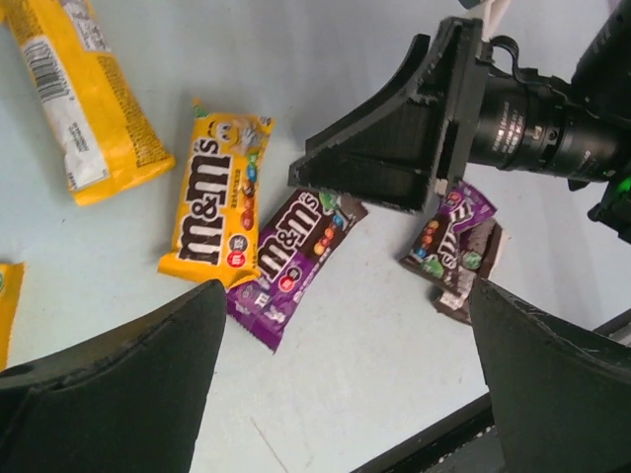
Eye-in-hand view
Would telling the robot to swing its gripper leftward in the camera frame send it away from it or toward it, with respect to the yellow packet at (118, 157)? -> Toward it
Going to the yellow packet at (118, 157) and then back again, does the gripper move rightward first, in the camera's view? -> No
